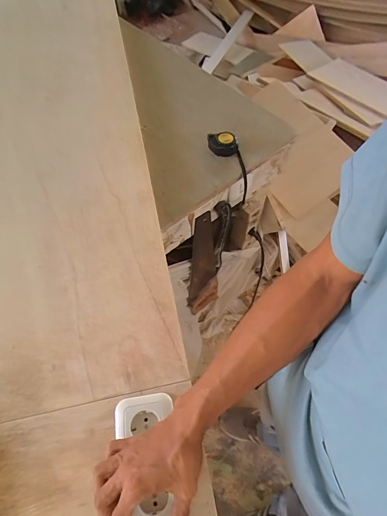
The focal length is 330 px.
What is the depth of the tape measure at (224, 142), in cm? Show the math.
Edges: (207, 144), (238, 144)
True size ≈ 7.0 cm
Apparent size = 238 − 207 = 31 px
Depth = focal length × true size ÷ apparent size = 330 × 7.0 ÷ 31 = 74.5 cm
